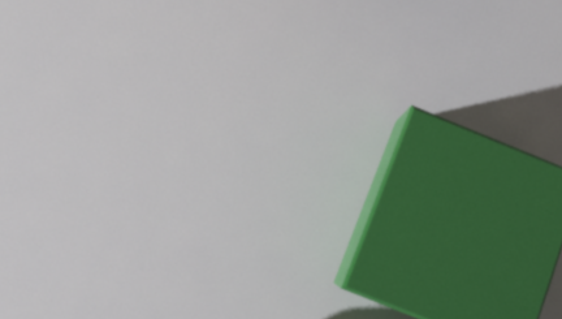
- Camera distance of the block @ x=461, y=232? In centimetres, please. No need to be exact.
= 14
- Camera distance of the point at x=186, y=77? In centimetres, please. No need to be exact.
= 17
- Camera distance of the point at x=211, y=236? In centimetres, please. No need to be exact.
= 16
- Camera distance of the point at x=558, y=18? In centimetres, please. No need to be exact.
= 17
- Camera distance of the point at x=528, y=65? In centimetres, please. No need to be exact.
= 17
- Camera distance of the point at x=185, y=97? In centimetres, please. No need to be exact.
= 17
